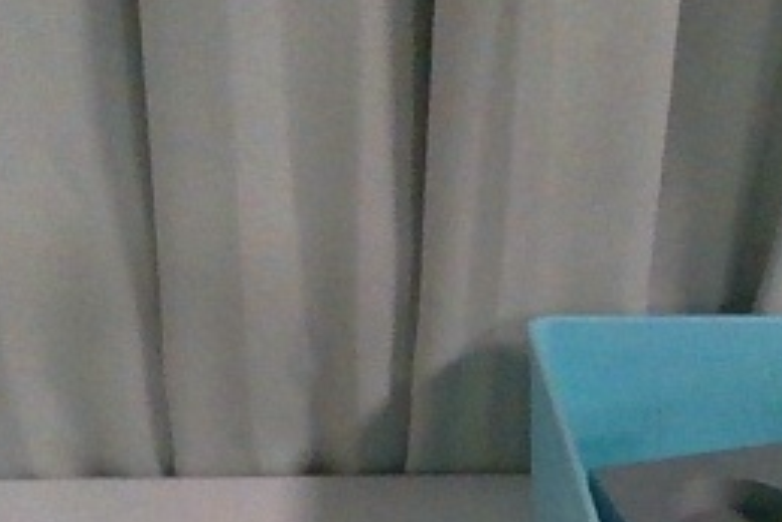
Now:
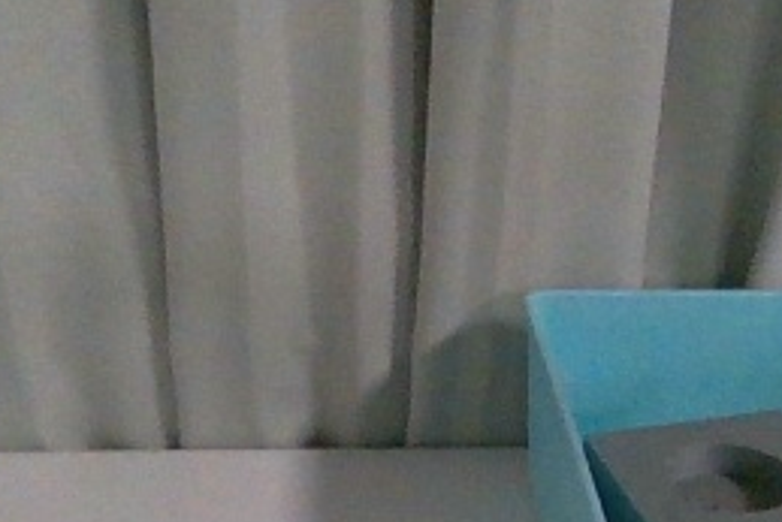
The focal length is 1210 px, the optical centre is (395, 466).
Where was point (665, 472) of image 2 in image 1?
[672, 507]
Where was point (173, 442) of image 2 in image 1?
[168, 469]
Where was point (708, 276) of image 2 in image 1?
[714, 299]
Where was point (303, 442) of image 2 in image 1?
[301, 469]
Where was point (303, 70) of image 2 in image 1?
[299, 91]
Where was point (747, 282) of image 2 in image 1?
[755, 306]
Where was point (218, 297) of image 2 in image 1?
[213, 321]
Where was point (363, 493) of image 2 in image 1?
[362, 521]
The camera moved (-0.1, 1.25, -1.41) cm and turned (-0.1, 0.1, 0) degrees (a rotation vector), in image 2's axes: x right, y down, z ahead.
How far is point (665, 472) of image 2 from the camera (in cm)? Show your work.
In image 1: (672, 507)
Lens distortion: small
Without the rotation = (672, 507) rotated by (0.1, -0.1, 0) degrees = (670, 505)
Shift in y = 505 - 472 = 33 px
Pixels from centre = 505 - 466 = 39 px
Depth = (focal length × move down - pixels from centre × move ahead) / shift = (1210 × 1.25 - 39 × (-1.41)) / 33 = (1512.5 - (-54.99)) / 33 = 1567.49 / 33 = 47.5 cm
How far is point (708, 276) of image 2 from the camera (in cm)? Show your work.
In image 1: (714, 299)
Lens distortion: small
Without the rotation = (714, 299) rotated by (0.1, -0.1, 0) degrees = (712, 297)
Shift in y = 297 - 276 = 21 px
Pixels from centre = 297 - 466 = -169 px
Depth = (focal length × move down - pixels from centre × move ahead) / shift = (1210 × 1.25 - (-169) × (-1.41)) / 21 = (1512.5 - 238.29) / 21 = 1274.21 / 21 = 60.7 cm
